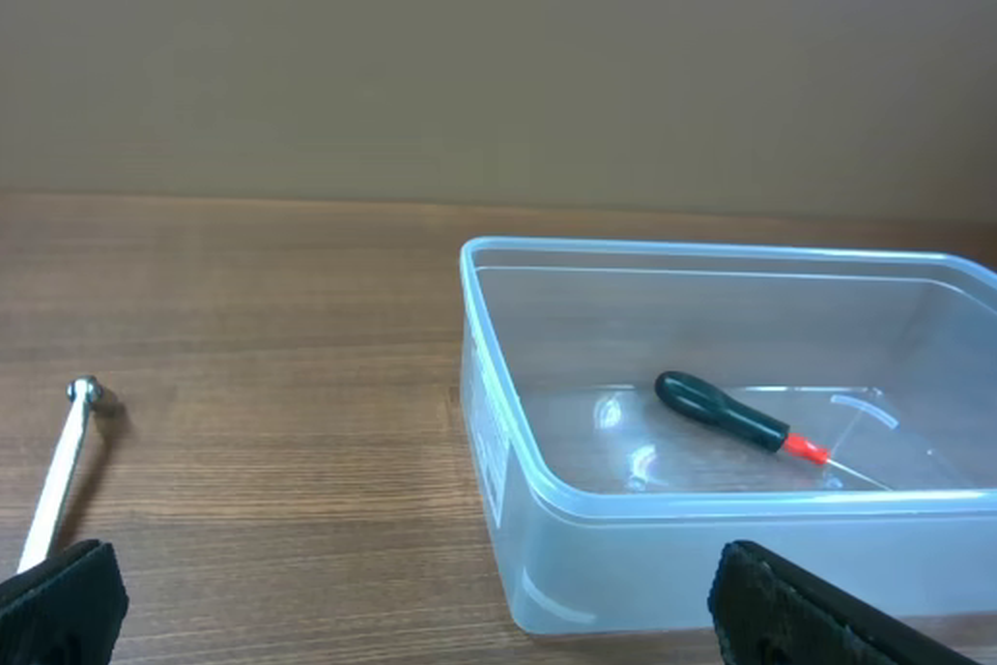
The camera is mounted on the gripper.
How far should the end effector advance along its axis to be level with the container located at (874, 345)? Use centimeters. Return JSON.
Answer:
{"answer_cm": 28.4}
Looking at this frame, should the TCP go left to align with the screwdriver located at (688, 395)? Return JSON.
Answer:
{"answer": false}
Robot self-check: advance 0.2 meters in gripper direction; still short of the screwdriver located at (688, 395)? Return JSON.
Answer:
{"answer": true}
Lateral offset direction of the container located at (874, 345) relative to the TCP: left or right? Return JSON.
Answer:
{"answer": "right"}
